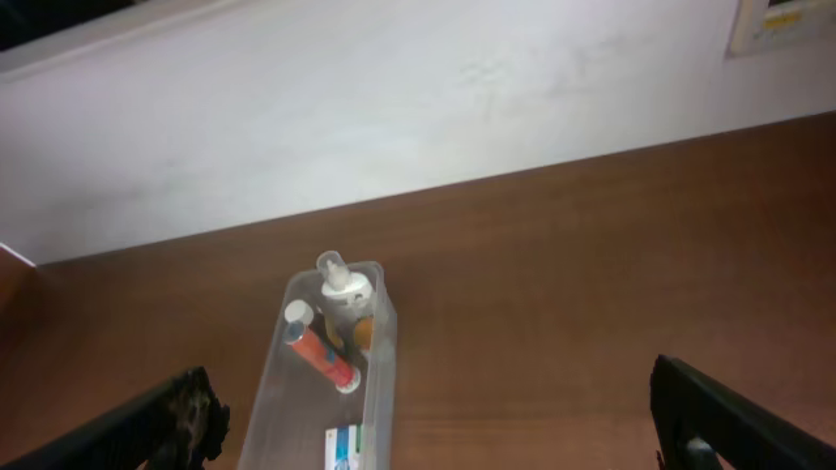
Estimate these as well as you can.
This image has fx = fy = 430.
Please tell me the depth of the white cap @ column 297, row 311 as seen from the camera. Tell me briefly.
It's 50.3 centimeters away.
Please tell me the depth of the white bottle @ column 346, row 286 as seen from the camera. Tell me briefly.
It's 52.6 centimeters away.
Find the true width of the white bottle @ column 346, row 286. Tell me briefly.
It measures about 5.3 centimeters.
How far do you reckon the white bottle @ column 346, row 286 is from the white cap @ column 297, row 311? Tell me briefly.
I get 6.6 centimeters.
